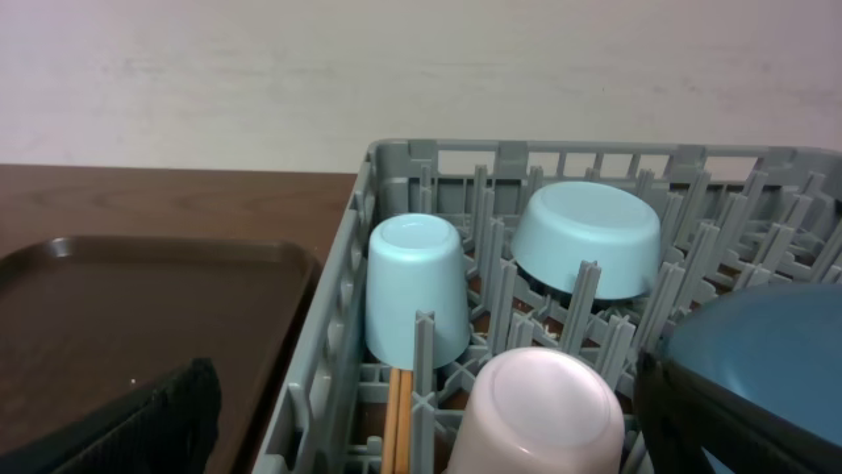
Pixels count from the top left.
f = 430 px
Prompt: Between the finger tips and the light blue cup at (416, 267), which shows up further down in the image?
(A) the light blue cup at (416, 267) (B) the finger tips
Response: (B)

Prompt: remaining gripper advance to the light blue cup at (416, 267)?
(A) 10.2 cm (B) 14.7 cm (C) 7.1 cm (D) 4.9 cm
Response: (B)

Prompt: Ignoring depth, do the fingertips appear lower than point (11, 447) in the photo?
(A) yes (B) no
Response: (B)

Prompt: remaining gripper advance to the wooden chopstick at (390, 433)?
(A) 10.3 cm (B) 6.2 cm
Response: (A)

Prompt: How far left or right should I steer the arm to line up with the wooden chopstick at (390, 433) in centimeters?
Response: left 1.6 cm

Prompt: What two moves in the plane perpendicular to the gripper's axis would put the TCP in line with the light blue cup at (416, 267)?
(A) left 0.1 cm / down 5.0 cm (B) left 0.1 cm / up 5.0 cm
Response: (A)

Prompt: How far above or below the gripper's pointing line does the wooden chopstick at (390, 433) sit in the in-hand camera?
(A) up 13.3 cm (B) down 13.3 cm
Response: (B)

